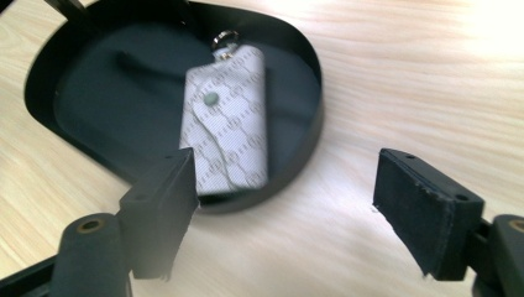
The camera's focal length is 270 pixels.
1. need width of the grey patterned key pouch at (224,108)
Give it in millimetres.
59 mm.
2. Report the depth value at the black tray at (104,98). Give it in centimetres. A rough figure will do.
26 cm.
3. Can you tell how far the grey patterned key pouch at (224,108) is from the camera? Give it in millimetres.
178 mm.
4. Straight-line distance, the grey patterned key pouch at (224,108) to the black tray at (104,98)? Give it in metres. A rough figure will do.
0.15 m.
